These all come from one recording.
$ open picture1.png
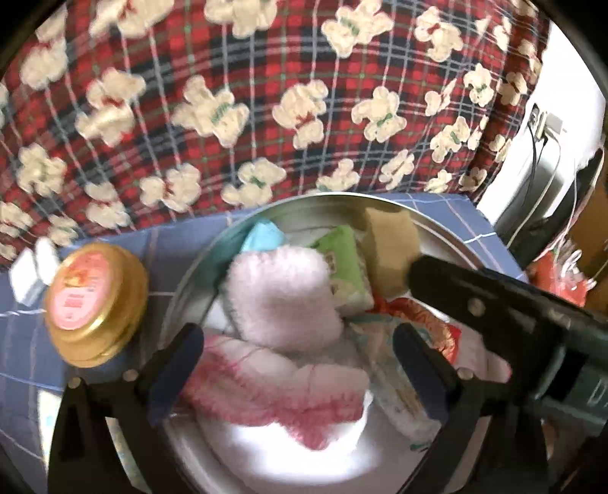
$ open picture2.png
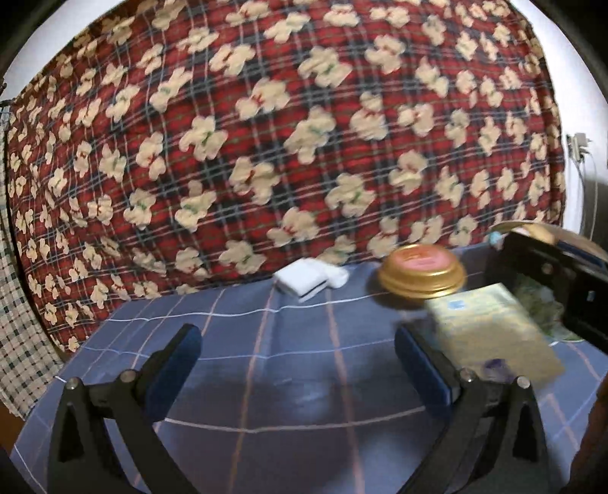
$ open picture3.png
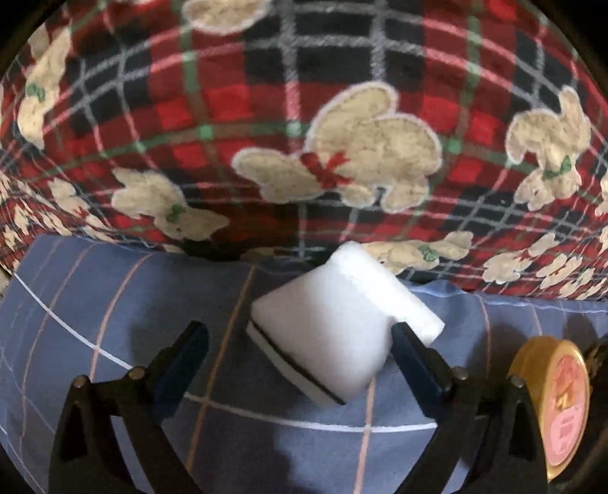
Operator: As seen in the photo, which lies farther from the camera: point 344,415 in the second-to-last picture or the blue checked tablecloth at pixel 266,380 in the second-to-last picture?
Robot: the blue checked tablecloth at pixel 266,380 in the second-to-last picture
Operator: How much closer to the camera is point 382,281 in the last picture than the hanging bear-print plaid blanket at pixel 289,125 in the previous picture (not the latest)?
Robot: 17.1 cm
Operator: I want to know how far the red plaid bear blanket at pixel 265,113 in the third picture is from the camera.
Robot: 6.3 cm
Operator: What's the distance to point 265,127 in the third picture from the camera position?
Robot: 6.8 cm
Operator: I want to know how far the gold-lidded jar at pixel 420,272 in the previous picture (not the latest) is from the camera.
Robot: 24.2 cm
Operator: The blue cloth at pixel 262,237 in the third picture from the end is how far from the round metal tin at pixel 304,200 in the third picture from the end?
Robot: 5.3 cm
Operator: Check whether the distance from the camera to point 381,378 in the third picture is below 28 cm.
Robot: yep
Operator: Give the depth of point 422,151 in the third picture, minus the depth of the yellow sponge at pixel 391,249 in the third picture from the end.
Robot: -10.9 cm
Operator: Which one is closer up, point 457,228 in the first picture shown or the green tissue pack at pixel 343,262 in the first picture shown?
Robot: the green tissue pack at pixel 343,262 in the first picture shown
